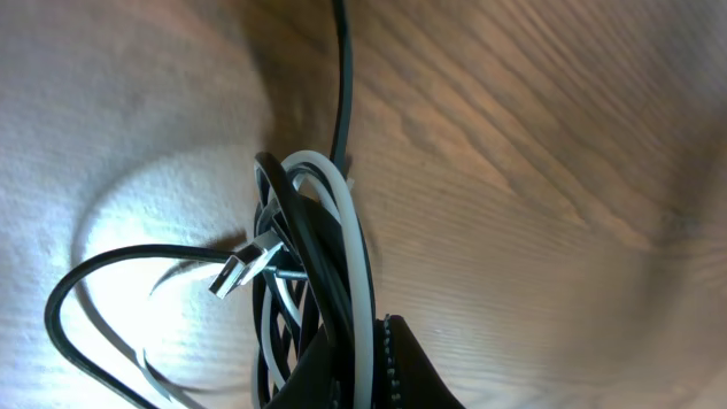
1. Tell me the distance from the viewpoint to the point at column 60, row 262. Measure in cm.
around 15.5 cm
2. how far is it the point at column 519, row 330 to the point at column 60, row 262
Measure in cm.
around 32.9 cm
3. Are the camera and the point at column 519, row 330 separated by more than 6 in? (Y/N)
Y
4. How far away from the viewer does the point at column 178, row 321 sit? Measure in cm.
around 18.8 cm
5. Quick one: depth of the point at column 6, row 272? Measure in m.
around 0.149 m
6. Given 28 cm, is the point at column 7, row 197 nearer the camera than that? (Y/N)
Y
